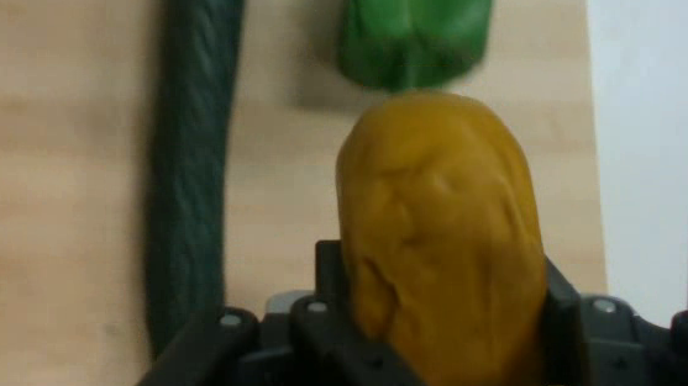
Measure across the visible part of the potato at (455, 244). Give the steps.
Real size: about 3.7 cm
Edges: (343, 256), (540, 236)
Apparent size = sqrt((540 - 343)^2 + (256 - 236)^2) = 198 px
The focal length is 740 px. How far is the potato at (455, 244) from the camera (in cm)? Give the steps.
Depth = focal length * real size / apparent size = 740 * 3.7 / 198 = 13.8 cm
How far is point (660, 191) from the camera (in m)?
0.387
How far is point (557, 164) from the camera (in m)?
0.353
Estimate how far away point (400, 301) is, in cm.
13.5
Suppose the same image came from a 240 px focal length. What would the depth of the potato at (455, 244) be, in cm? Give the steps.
Depth = focal length * real size / apparent size = 240 * 3.7 / 198 = 4.5 cm
